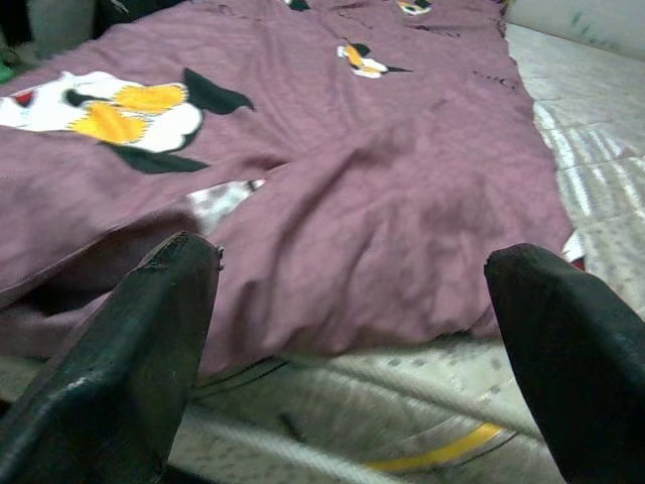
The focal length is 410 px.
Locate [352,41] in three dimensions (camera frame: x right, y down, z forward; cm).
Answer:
(5.7, -34.6, 72.6)

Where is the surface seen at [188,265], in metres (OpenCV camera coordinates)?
(-0.026, 0.005, 0.082)

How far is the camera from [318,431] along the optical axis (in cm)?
27.6

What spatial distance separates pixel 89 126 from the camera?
0.379 meters

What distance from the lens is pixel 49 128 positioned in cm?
36.5

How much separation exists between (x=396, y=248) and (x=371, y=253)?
20 millimetres

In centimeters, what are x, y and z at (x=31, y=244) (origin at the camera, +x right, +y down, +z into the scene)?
(-15.8, 0.3, 22.8)

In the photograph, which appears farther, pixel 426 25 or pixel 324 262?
pixel 426 25

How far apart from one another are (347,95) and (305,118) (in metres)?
0.095

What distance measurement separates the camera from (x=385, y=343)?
276 millimetres

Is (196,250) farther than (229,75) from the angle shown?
No

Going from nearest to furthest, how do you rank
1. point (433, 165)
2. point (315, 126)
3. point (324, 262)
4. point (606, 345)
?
point (606, 345), point (324, 262), point (433, 165), point (315, 126)

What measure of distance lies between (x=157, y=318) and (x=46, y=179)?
22.3 cm

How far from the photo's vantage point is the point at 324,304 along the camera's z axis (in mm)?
243

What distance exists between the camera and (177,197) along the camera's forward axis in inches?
9.35

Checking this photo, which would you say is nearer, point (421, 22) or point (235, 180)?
point (235, 180)

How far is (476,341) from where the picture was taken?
30.0cm

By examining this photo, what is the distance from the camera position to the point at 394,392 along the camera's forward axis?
0.264 metres

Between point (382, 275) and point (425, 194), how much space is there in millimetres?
77

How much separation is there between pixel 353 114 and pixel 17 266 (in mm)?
378

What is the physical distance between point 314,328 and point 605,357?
0.191 metres

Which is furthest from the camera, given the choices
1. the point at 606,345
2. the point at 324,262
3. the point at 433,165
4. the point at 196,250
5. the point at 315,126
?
the point at 315,126

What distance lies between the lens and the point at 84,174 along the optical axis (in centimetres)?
24.3
